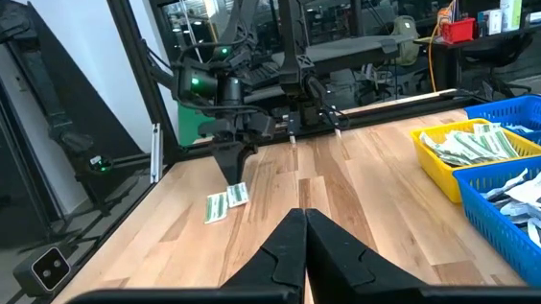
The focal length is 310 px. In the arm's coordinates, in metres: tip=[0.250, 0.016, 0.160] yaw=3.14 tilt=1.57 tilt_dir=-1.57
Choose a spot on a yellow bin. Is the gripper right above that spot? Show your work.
Yellow bin: pixel (529, 149)
Spot straight below the gripper: below the picture
Error right in the picture ≈ 0.272 m
Error up in the picture ≈ 0.259 m
Picture right, in the arm's axes = (cos(yaw), sin(yaw)) = (cos(3.14), sin(3.14)) = (-1.000, 0.002)
Picture up, in the arm's axes = (-sin(yaw), cos(yaw)) = (-0.002, -1.000)
Move = error right × picture right + error up × picture up = 0.272 × (-1.000, 0.002) + 0.259 × (-0.002, -1.000) = (-0.273, -0.258) m
New position = tip + move = (0.250, 0.016) + (-0.273, -0.258) = (-0.023, -0.242) m
Length of the move = √((-0.273)² + (-0.258)²) = 0.376 m
Lined up (within 0.02 m)? 0.376 ≥ 0.02, so no
